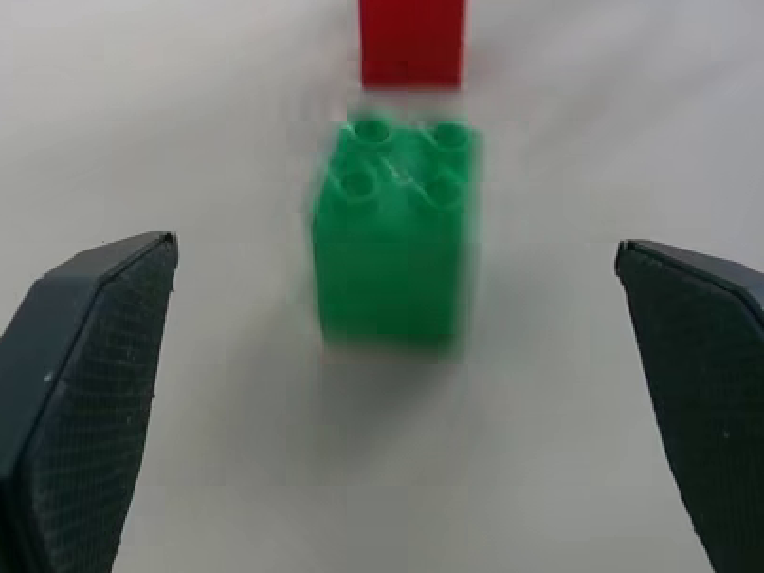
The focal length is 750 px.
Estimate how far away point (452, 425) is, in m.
0.147
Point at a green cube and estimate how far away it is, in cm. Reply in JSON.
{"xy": [395, 234], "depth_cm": 14.4}
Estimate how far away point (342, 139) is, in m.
0.160
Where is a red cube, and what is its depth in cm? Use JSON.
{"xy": [414, 6], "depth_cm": 22.6}
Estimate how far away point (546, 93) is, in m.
0.236
